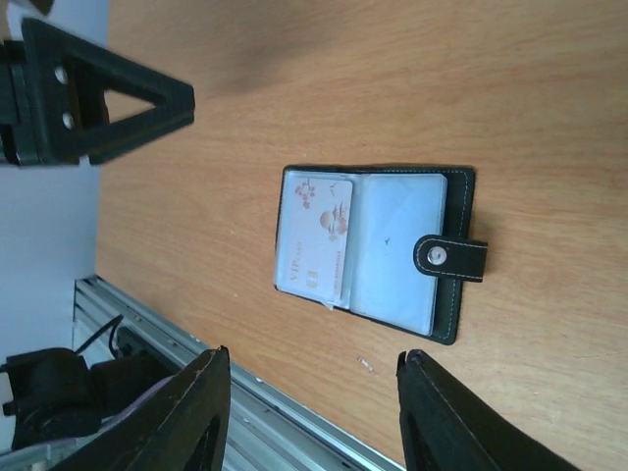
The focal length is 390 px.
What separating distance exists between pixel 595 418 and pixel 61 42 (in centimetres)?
30.8

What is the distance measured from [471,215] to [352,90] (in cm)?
12.4

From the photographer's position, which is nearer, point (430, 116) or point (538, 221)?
point (538, 221)

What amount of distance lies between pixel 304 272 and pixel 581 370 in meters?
0.179

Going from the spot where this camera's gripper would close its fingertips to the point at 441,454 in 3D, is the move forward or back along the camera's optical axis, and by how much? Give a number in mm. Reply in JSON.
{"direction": "back", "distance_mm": 25}

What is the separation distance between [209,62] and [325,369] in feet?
1.058

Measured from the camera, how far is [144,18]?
1.646ft

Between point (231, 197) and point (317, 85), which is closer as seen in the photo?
point (317, 85)

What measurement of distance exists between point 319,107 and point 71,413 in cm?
37.0

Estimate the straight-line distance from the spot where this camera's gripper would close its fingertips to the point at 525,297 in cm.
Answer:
15.5

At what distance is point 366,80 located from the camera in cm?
26.8

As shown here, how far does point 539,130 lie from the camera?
19.6cm

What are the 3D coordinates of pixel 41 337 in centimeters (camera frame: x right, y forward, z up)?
(-47.2, 66.9, -18.3)

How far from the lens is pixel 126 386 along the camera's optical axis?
429 mm

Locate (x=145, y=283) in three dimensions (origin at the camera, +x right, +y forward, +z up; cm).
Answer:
(-21.8, 50.7, -6.6)

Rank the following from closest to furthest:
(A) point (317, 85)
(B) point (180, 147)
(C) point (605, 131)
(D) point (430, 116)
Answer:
1. (C) point (605, 131)
2. (D) point (430, 116)
3. (A) point (317, 85)
4. (B) point (180, 147)

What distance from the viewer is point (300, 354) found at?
1.033 ft

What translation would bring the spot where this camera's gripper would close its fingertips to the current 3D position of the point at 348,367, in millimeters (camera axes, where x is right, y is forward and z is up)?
(27, 186, -65)

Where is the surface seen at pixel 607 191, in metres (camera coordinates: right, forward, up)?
(0.138, 0.177, 0.019)

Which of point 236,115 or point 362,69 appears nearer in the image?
point 362,69

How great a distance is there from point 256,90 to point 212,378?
1.016 feet

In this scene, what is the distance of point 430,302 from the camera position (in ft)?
0.738

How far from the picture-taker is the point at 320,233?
28.5cm

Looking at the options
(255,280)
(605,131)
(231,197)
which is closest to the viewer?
(605,131)

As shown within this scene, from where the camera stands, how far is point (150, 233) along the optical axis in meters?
0.494

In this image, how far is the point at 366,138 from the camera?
268 mm

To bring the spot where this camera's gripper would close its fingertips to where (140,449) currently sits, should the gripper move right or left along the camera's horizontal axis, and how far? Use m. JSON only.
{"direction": "left", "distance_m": 0.025}
